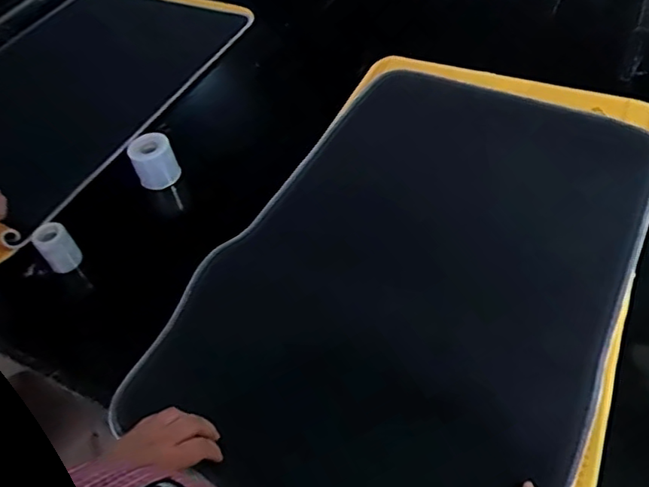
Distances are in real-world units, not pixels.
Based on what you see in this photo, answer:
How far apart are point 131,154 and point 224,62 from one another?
0.336m

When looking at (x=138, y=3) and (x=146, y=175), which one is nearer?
(x=146, y=175)

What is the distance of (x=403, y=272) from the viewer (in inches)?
26.91

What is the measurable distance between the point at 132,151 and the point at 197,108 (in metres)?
0.243

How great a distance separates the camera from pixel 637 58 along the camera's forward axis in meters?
1.012

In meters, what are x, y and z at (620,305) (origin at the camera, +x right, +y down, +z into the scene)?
(0.363, 0.076, 0.688)

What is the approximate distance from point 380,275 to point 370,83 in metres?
0.482

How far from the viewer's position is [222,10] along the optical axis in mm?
1363

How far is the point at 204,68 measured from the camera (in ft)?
3.686

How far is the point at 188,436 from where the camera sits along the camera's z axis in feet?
1.906

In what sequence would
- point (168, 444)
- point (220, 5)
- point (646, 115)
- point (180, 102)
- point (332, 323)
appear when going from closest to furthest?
point (168, 444) → point (332, 323) → point (646, 115) → point (180, 102) → point (220, 5)

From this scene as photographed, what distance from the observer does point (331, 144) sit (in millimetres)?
909

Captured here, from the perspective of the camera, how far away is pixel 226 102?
3.689 ft

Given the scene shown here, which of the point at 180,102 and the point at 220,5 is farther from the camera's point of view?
the point at 220,5

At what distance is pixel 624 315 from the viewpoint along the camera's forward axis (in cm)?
68.2

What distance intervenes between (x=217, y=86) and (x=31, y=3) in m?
0.708

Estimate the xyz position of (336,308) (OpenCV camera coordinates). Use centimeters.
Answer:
(1.4, 8.0, 68.5)

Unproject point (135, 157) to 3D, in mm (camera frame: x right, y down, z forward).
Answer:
(-303, -137, 898)

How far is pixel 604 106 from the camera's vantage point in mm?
930

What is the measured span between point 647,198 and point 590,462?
0.406 m

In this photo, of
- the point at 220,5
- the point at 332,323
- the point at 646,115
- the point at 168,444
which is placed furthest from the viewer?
the point at 220,5

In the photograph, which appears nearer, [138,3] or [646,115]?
[646,115]

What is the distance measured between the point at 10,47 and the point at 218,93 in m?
0.522
